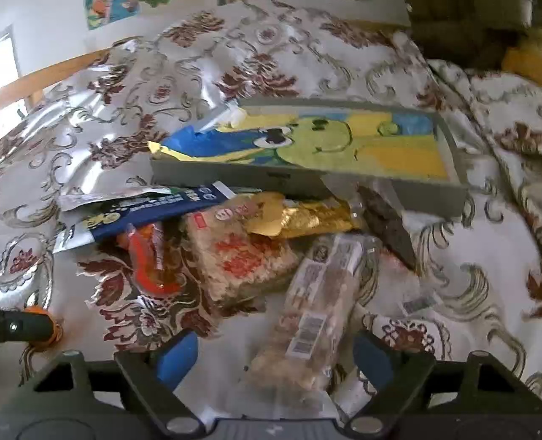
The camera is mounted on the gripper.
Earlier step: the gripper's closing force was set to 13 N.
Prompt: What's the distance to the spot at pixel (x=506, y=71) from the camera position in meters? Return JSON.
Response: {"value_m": 0.476}

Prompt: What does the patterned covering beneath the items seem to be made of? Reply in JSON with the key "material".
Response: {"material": "fabric"}

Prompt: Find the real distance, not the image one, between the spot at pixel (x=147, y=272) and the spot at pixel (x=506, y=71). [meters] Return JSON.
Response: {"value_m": 0.750}

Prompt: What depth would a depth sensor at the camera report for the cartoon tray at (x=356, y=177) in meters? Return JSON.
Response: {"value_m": 0.266}

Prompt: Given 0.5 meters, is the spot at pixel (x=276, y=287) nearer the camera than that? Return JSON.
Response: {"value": true}

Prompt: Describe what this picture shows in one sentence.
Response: A gripper with blue-tipped fingers faces several packaged items and a tray with a colourful cartoon design, all lying on a floral-patterned fabric.

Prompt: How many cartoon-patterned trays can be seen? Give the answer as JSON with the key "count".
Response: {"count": 1}

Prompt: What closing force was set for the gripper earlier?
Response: 13 N

